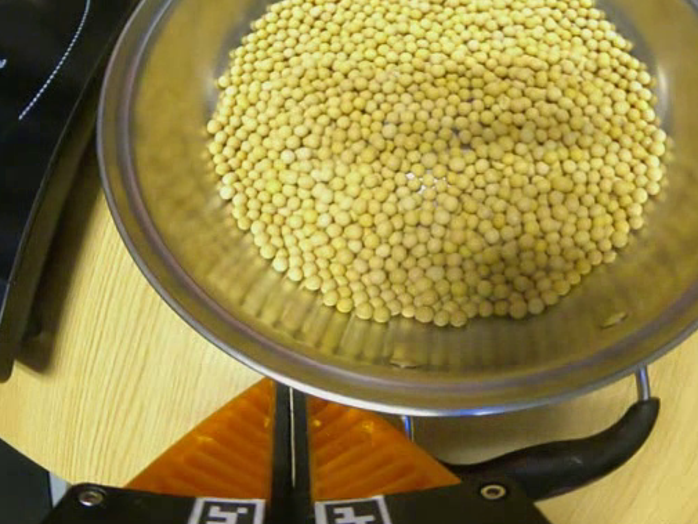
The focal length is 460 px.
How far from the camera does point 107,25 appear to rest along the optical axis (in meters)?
0.218

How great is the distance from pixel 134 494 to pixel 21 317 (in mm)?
185

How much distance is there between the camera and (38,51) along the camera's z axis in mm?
226

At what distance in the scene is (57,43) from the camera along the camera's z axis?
22.4cm

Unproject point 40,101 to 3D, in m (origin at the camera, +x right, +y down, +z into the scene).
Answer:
(-0.183, -0.108, 0.212)

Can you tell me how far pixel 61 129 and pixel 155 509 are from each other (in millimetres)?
228

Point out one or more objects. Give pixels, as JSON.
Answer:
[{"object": "pot", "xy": [436, 136]}]

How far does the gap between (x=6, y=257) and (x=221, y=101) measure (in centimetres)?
15.1

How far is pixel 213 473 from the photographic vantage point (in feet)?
0.291

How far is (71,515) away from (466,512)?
0.071 metres

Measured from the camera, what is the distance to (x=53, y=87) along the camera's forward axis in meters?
0.213

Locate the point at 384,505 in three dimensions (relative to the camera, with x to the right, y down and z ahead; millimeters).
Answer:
(9, 52, 74)

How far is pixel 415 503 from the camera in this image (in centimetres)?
7.4

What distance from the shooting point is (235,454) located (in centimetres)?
9.8

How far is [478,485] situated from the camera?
0.258 ft
